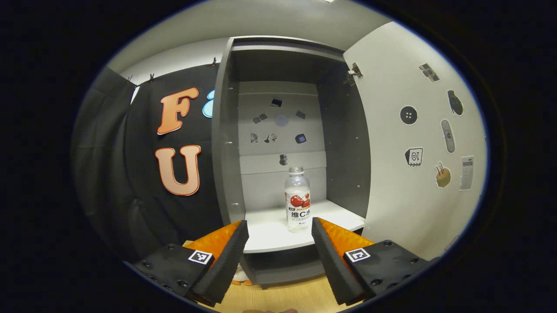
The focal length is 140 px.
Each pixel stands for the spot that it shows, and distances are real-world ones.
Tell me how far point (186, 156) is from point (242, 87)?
48.7 cm

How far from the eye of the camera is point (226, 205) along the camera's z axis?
8.89 inches

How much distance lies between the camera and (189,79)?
2.102 ft

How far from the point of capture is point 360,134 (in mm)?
341

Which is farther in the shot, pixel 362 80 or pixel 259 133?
pixel 259 133

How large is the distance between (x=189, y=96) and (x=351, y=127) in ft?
2.846

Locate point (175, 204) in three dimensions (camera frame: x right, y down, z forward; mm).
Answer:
(-600, 307, 615)

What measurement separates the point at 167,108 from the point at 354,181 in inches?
40.99

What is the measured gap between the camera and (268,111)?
21.28 inches

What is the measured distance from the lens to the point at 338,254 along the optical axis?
7.0 centimetres

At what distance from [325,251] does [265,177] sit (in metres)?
0.454

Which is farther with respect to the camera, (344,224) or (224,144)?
(344,224)

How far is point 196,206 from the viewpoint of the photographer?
63.6 centimetres

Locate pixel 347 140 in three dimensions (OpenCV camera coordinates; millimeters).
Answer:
(231, -66, 415)

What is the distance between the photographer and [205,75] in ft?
2.186

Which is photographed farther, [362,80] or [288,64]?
[288,64]

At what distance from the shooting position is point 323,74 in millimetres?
450

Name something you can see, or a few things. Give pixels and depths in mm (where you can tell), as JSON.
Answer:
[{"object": "bottle", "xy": [297, 199], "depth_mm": 320}, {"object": "cabinet door", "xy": [417, 143]}, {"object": "white shelf", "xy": [265, 230], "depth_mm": 346}]
